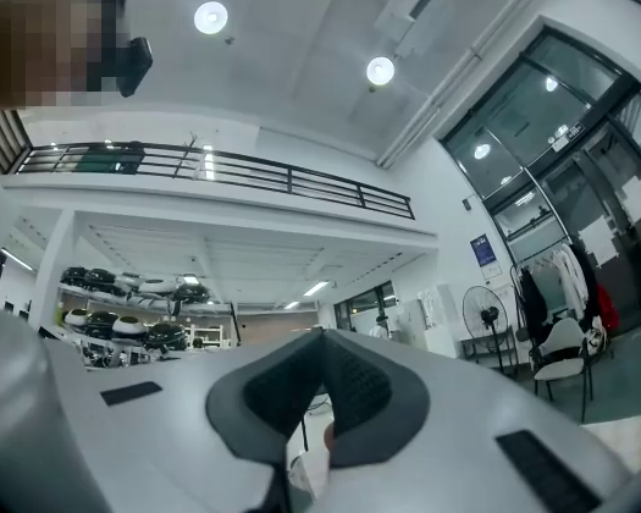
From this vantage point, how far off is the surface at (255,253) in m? 3.21 m.
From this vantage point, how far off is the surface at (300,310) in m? 7.31 m.
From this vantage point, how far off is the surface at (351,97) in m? 3.60 m.
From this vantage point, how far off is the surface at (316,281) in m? 4.54 m.
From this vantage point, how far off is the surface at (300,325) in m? 7.47 m.
